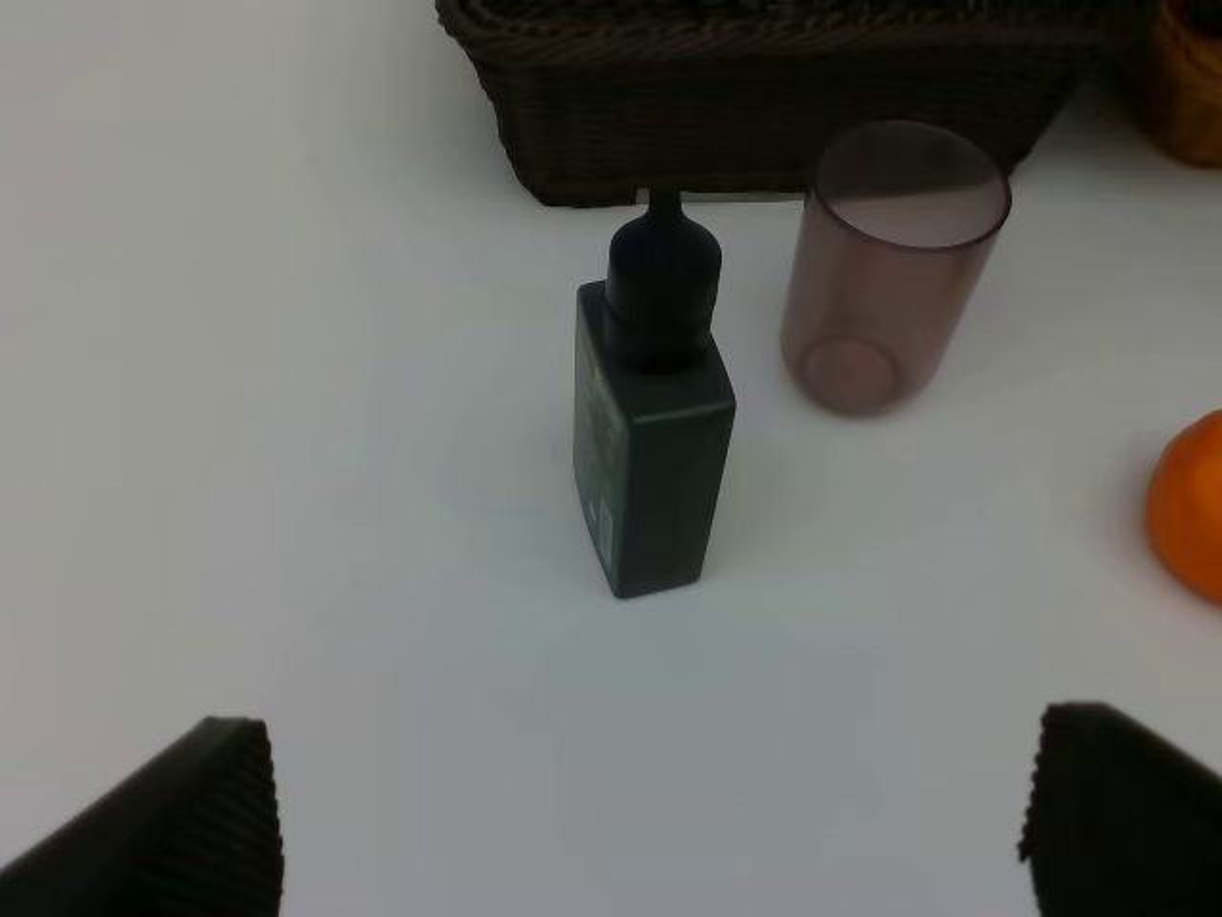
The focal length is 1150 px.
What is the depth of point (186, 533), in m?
0.42
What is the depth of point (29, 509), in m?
0.42
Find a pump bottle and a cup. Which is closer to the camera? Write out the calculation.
Pump bottle: pixel (655, 430), depth ≈ 33.5 cm
Cup: pixel (888, 268), depth ≈ 39.0 cm
Compare the depths: 33.5 < 39.0
Closer to the camera: pump bottle
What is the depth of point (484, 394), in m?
0.46
